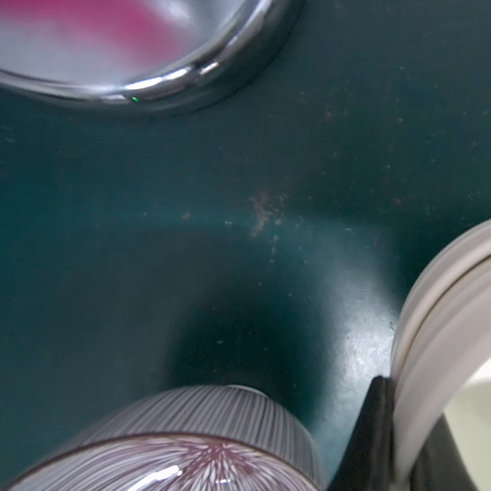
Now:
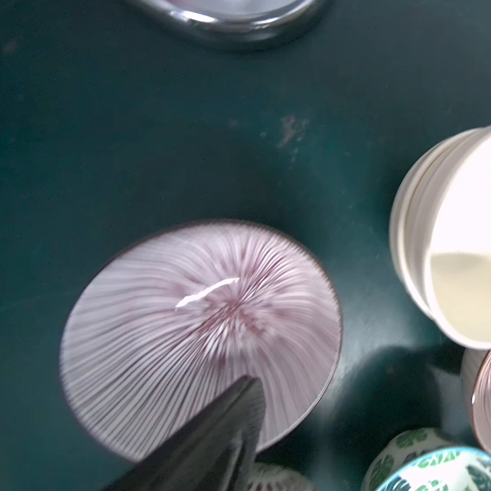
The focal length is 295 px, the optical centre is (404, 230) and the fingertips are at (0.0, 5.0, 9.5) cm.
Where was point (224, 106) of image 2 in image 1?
[169, 197]
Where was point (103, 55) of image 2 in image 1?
out of view
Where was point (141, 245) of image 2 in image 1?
[43, 469]
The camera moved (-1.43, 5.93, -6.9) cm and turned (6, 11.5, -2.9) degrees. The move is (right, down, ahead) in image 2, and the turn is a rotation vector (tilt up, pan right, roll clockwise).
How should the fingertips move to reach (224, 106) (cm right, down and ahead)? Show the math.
Match in image 1: (169, 197)
Lens distortion: small
With the camera's turn undone = (169, 197) rotated by (-6, -11.5, 2.9) degrees = (57, 208)
Parallax in x = 57 − 224 = -167 px
Pixels from centre = 57 − 404 = -347 px
Depth = (focal length × move right − pixels from centre × move ahead) / parallax = (295 × (-1.43) − (-347) × (-6.9)) / (-167) = (-421.85 − 2394.3) / (-167) = -2816.15 / (-167) = 16.9 cm
Right of the camera ≈ -10.4 cm
Down from the camera ≈ -6.6 cm
From the fingertips = (right, down, depth) − fingertips = (-10.4, -6.6, 16.9) − (0.0, 5.0, 9.5) = (-10.4, -11.6, 7.4) cm
Between the fingers? no
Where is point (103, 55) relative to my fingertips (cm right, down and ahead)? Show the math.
Match in image 1: out of view, so can't triangulate
Depth by eye ≈ 14.7 cm
Right of the camera ≈ -15.1 cm
Down from the camera ≈ -8.2 cm
From the fingertips = (right, down, depth) − fingertips = (-15.1, -8.2, 14.7) − (0.0, 5.0, 9.5) = (-15.1, -13.2, 5.2) cm
Between the fingers? no
